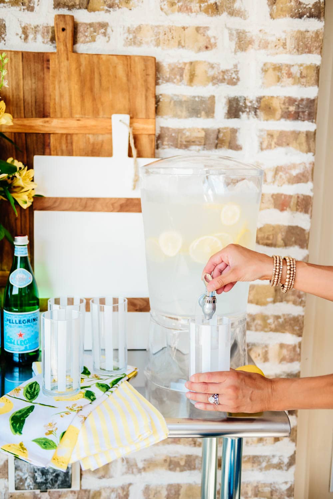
Input: At what distance from the camera does the glass drink dispenser appear in feet? Answer in JSON.
Output: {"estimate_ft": 4.3}
Input: In terms of distance from the camera, does the green glass bottle exceed the yellow striped napkin at (111, 429)? Answer in JSON.
Output: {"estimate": true}
Input: Ranking the spot at (98, 50) and the white striped drinking glass at (61, 352) by distance from the camera, which comes out farther? Answer in JSON.
Output: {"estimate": "spot at (98, 50)"}
Input: What's the z-distance of the brick at (170, 37) from the camera in feet? Answer in JSON.
Output: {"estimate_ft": 5.1}
Input: What's the distance between the glass drink dispenser at (184, 249) and the stacked bracelet at (279, 272) in feet? Answer in JSON.
Output: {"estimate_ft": 0.6}
